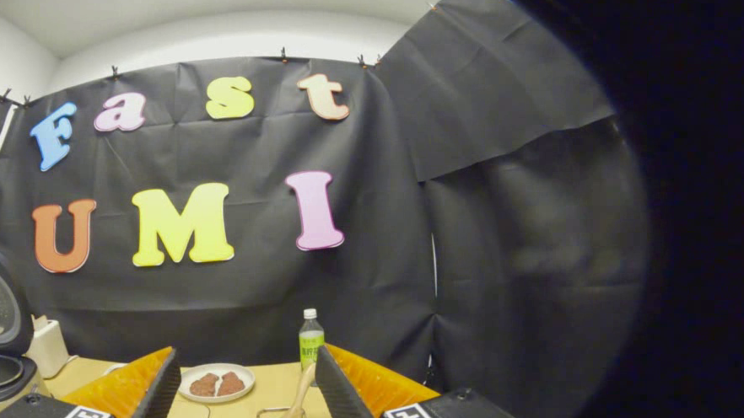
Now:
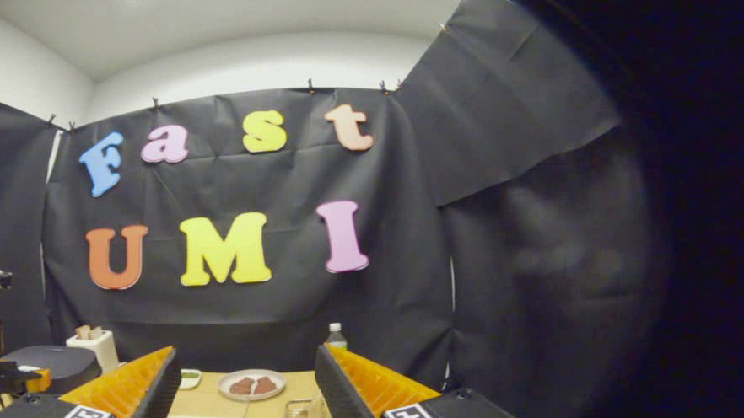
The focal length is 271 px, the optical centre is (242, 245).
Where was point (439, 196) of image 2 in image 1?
[422, 171]
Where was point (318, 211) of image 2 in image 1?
[287, 181]
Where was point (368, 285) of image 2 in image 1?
[343, 265]
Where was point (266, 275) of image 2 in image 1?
[228, 253]
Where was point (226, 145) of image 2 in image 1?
[187, 111]
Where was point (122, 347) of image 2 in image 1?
[71, 338]
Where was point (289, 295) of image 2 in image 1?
[254, 276]
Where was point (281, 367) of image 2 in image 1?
[247, 360]
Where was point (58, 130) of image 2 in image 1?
[12, 104]
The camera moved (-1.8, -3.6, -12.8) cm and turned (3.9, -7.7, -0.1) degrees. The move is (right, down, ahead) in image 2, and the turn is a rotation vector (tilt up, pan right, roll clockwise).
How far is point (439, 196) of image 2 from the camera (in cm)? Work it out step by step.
Same point in image 1: (422, 171)
Lens distortion: too large to triangulate
Estimated depth ≈ 91.1 cm
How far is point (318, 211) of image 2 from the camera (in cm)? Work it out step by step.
Same point in image 1: (287, 181)
Lens distortion: too large to triangulate
Estimated depth ≈ 104.5 cm
